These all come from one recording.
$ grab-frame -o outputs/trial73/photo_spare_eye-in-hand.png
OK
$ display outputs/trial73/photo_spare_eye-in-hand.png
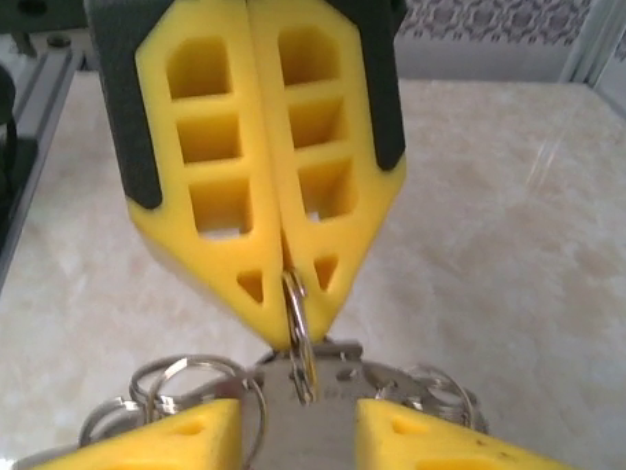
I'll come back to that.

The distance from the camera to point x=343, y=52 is 3.8 inches.
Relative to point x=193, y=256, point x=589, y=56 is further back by 28.2 inches.
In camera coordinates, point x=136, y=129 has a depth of 3.5 inches.
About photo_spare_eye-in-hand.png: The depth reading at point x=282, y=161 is 3.7 inches.
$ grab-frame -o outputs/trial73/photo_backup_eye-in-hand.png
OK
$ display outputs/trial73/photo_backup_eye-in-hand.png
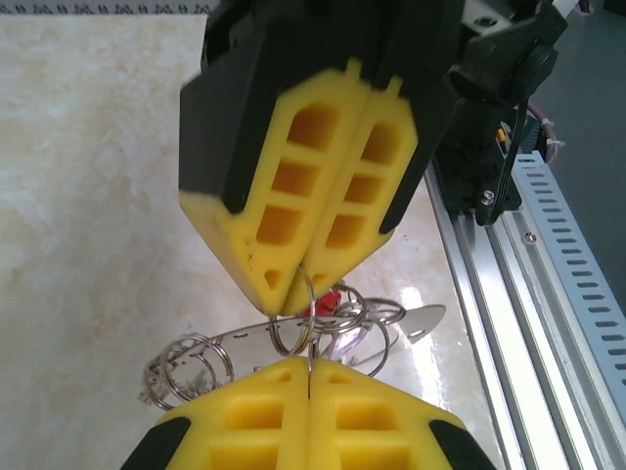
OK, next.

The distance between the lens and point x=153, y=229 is 13.2 inches.
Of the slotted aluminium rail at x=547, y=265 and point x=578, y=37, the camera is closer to the slotted aluminium rail at x=547, y=265.
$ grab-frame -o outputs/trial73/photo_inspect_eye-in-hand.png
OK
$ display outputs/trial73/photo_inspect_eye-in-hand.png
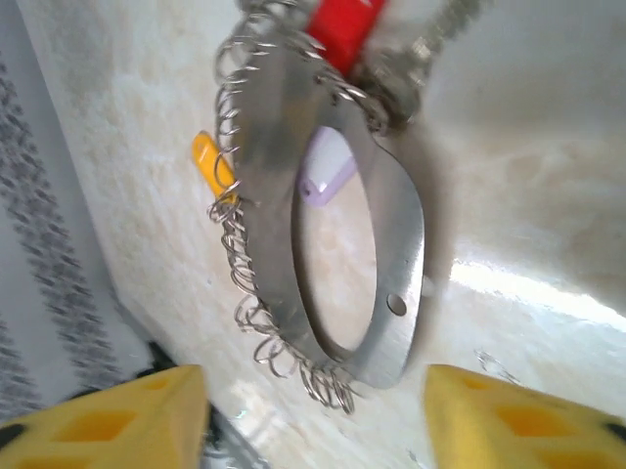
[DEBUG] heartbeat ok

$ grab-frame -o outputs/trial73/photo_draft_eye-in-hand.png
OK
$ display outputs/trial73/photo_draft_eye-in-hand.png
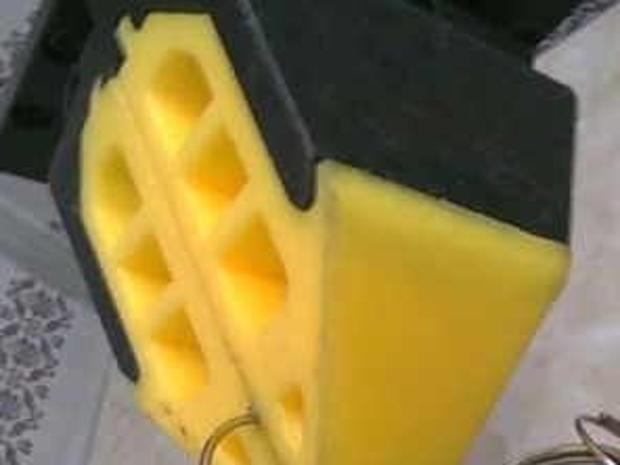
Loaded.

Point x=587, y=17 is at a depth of 22.5 inches.
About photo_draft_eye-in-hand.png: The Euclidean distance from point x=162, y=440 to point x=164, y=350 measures 22.6 inches.
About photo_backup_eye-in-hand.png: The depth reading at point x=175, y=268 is 12.5 inches.
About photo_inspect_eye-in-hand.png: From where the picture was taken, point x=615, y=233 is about 3.5 inches away.
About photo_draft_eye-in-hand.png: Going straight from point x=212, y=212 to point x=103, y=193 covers 0.9 inches.
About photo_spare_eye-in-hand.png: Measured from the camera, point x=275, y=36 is 3.6 inches away.
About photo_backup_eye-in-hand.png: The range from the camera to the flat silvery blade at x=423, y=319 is 11.8 inches.
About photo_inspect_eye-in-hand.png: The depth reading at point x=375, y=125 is 4.8 inches.
